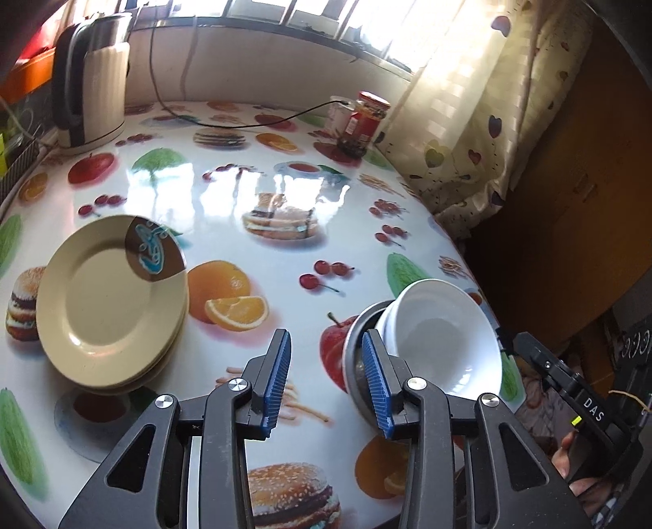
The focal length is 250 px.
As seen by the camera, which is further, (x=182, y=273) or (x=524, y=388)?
(x=524, y=388)

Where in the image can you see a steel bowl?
[359,366]

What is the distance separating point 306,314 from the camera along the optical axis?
226 mm

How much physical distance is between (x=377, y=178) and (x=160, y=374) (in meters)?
0.46

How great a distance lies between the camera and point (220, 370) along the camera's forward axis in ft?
0.55

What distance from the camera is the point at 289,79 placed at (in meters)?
0.47

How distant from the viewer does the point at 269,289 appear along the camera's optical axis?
227mm

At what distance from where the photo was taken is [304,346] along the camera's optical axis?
207 mm

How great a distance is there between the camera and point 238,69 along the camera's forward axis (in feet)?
1.34

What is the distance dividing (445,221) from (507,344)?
0.40 meters

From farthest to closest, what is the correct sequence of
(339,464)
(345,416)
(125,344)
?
1. (345,416)
2. (339,464)
3. (125,344)

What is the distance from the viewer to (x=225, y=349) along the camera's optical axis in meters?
0.18

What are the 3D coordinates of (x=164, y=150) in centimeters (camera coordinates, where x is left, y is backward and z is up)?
(24.0, -28.8, 18.6)

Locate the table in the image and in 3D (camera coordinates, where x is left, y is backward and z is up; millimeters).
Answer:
(253,195), at (88, -293, 97)

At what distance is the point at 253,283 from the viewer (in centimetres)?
22.4

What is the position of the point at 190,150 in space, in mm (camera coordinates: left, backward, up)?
(203, -308, 188)

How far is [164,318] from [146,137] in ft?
1.16

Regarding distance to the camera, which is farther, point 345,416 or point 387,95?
point 387,95

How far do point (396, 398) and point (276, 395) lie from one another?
0.138 feet
